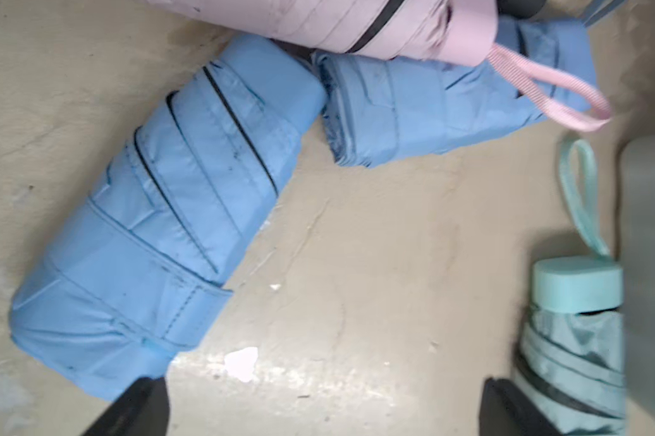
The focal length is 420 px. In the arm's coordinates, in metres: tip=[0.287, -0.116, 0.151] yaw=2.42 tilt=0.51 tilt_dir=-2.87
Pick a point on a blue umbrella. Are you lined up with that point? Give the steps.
Blue umbrella: pixel (160, 224)
Where the gripper would land: (252, 250)
Error right in the picture ≈ -0.042 m
Error up in the picture ≈ 0.023 m
Picture right, in the arm's axes = (cos(yaw), sin(yaw)) = (cos(2.42), sin(2.42)) = (-0.751, 0.661)
Picture up, in the arm's axes = (-sin(yaw), cos(yaw)) = (-0.661, -0.751)
Move = error right × picture right + error up × picture up = -0.042 × (-0.751, 0.661) + 0.023 × (-0.661, -0.751) = (0.016, -0.045) m
New position = tip + move = (0.287, -0.116) + (0.016, -0.045) = (0.303, -0.161) m
Distance to move = √(0.016² + (-0.045)²) = 0.048 m
Lined up (within 0.02 m)? 0.048 ≥ 0.02, so no
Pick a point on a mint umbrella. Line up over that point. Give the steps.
Mint umbrella: pixel (570, 349)
Where the gripper would land: (252, 250)
Error right in the picture ≈ 0.183 m
Error up in the picture ≈ -0.064 m
Picture right, in the arm's axes = (cos(yaw), sin(yaw)) = (cos(2.42), sin(2.42)) = (-0.751, 0.661)
Picture up, in the arm's axes = (-sin(yaw), cos(yaw)) = (-0.661, -0.751)
Move = error right × picture right + error up × picture up = 0.183 × (-0.751, 0.661) + (-0.064) × (-0.661, -0.751) = (-0.095, 0.169) m
New position = tip + move = (0.287, -0.116) + (-0.095, 0.169) = (0.192, 0.053) m
Distance to move = √((-0.095)² + 0.169²) = 0.194 m
Lined up to begin with (within 0.02 m)? 0.194 ≥ 0.02, so no
